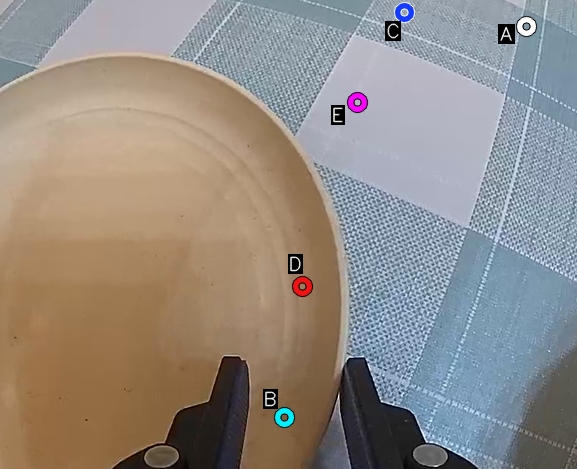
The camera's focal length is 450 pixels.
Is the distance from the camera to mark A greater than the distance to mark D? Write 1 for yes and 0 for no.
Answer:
1
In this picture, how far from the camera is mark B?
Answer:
13.6 centimetres
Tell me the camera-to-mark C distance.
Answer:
21.9 centimetres
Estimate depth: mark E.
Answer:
19.9 centimetres
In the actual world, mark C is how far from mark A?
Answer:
7.5 centimetres
